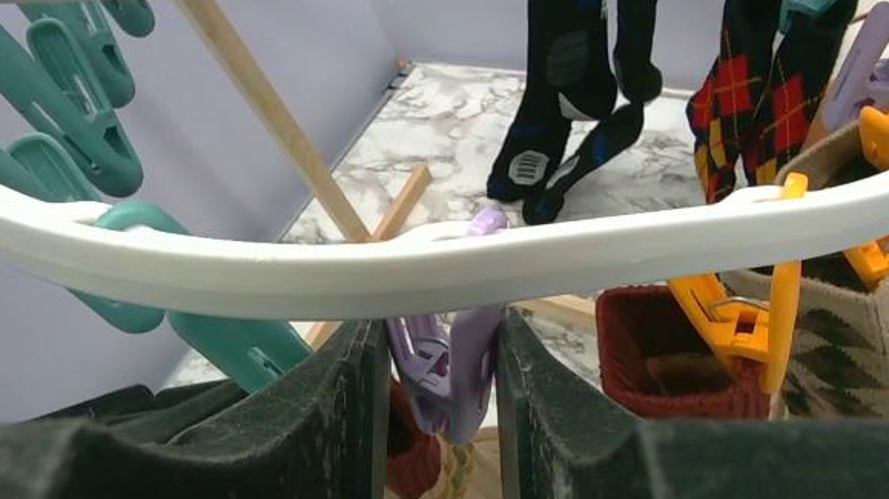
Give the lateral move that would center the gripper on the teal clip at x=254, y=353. left: 4.2 cm
